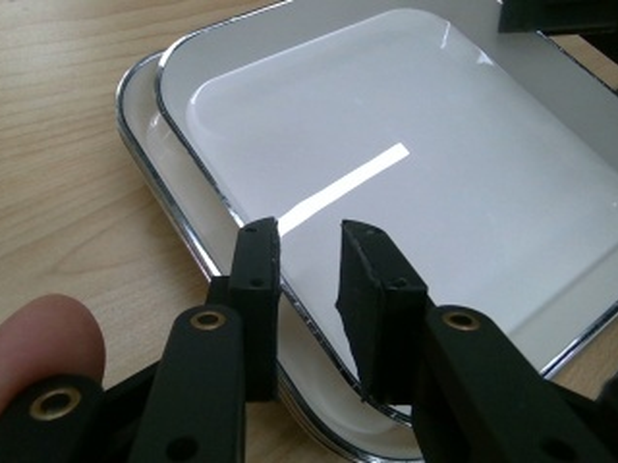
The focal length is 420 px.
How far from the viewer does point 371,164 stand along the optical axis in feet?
0.564

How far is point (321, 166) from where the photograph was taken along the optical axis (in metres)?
0.163

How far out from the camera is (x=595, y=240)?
0.183 m

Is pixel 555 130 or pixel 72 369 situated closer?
pixel 72 369

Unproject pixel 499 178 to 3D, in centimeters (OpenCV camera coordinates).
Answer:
(8.1, -2.3, 18.8)

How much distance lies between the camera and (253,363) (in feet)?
0.239

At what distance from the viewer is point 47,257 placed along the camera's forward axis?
0.122m

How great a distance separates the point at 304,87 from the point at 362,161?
41mm

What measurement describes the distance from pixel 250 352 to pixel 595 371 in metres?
0.148

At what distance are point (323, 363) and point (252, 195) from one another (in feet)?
0.200

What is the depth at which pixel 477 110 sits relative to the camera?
0.204 m

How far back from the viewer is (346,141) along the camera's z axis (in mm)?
174

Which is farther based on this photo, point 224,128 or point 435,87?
point 435,87

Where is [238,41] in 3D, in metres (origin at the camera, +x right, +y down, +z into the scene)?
(-0.028, -0.074, 0.161)

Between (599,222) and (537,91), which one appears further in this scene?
(537,91)

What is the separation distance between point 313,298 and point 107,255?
0.067m

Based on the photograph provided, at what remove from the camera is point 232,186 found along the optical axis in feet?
0.459

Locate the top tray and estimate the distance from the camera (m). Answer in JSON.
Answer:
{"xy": [404, 164], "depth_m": 0.177}
